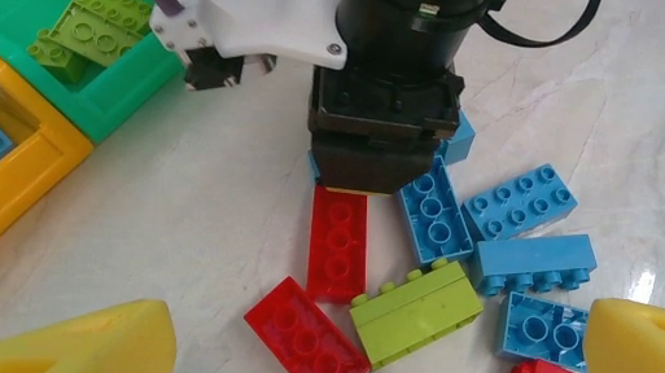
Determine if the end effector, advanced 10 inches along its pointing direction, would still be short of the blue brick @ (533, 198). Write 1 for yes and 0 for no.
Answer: 0
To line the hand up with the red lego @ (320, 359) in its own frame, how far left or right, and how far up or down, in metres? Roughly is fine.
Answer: left 0.03 and down 0.14
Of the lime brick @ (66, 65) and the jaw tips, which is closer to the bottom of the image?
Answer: the jaw tips
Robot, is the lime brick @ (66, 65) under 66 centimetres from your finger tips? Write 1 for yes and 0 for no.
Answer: 1
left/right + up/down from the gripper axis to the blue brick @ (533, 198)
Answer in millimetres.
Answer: right 96 and down 97
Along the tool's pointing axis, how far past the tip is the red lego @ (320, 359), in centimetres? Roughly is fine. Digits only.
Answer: 11
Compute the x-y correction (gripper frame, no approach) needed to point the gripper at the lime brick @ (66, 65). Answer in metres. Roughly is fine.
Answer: left 0.21 and down 0.04
